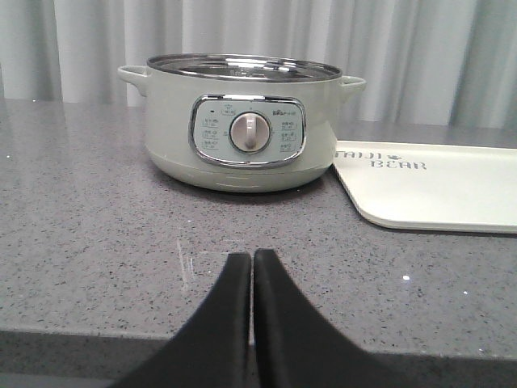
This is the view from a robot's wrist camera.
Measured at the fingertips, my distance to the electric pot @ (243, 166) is 28.6cm.
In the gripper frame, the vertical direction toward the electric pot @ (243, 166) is down.
